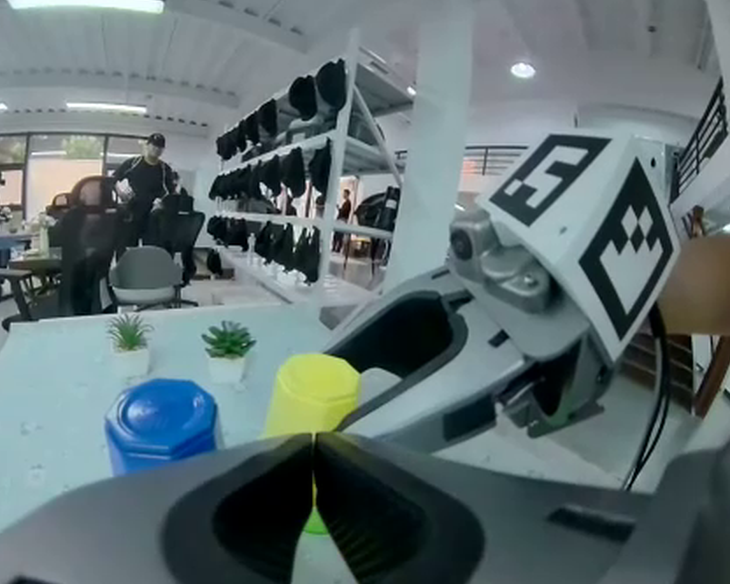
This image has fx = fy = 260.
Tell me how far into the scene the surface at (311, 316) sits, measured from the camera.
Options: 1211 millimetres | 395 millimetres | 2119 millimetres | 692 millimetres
692 millimetres
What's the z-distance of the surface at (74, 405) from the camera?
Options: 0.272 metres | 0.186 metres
0.186 metres
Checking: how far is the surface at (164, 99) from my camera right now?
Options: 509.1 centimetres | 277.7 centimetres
277.7 centimetres
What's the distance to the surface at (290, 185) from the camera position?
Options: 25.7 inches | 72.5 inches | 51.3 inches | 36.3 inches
51.3 inches
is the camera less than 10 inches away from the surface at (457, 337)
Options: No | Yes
Yes
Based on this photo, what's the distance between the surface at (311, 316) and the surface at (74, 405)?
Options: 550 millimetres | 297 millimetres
550 millimetres
